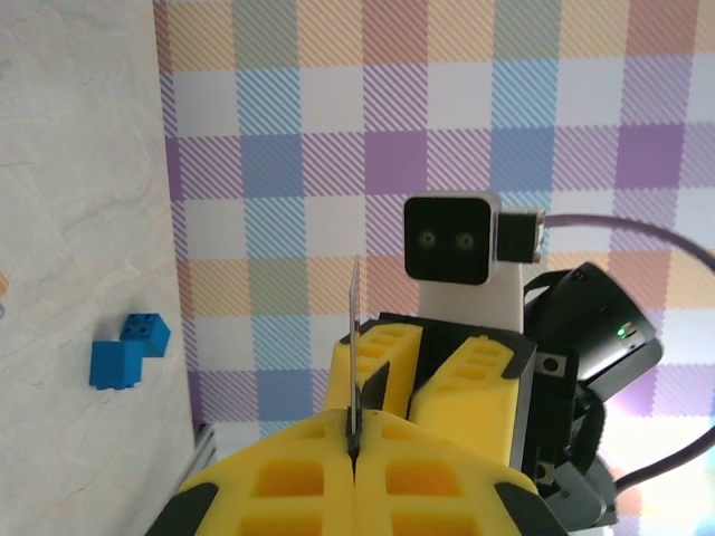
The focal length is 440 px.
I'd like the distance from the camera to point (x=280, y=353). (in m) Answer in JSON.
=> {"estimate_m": 0.682}
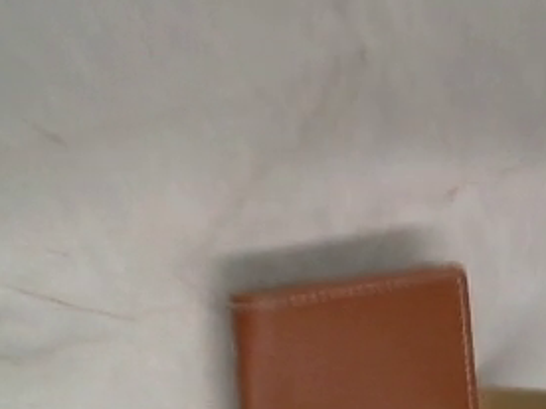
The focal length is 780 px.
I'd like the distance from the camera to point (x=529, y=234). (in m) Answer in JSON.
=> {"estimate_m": 0.272}
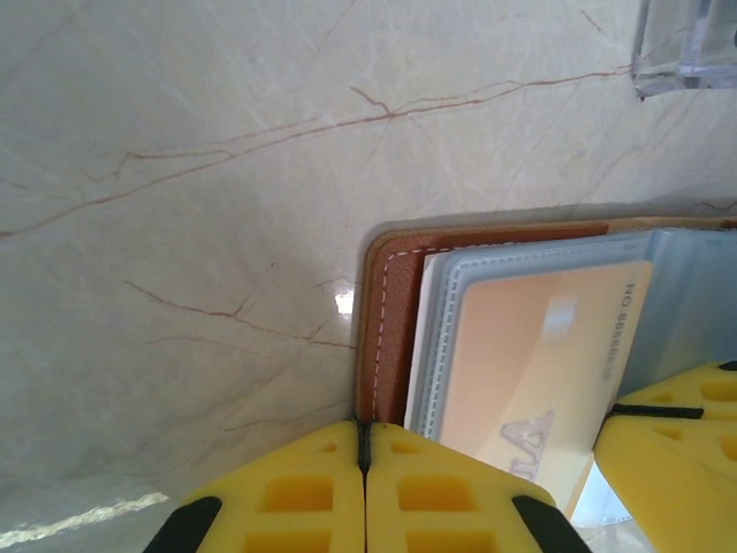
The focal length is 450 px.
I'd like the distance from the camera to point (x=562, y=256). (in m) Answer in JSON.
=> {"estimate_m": 0.086}
